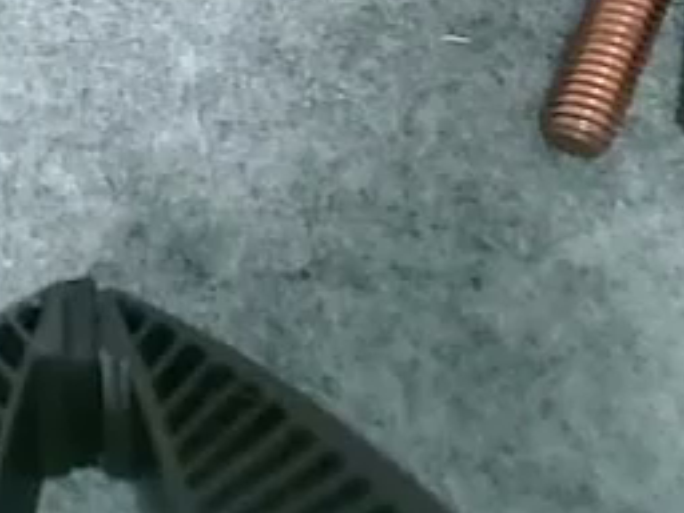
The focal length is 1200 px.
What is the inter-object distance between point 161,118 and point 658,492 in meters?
0.077

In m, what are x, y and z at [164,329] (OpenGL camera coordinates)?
(-0.018, -0.008, -0.122)

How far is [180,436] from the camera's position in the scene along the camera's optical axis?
104mm

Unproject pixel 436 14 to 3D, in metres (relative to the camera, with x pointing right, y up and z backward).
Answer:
(0.013, 0.033, -0.167)

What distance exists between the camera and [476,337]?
160mm

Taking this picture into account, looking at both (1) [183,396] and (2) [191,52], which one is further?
(2) [191,52]

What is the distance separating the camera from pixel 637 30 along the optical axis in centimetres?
16.1

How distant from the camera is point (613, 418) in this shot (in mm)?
161

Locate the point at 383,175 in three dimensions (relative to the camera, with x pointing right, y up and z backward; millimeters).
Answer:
(5, 11, -162)

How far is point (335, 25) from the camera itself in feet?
0.540

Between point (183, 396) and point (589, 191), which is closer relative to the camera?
point (183, 396)

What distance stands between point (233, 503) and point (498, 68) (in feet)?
0.289

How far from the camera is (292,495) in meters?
0.098

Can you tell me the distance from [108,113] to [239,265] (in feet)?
0.089

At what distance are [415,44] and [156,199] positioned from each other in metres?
0.041

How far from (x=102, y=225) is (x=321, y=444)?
0.209ft

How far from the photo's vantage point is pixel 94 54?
160 mm

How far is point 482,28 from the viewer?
16.7 cm

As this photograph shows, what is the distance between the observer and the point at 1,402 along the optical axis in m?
0.113

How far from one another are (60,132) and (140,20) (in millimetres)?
19
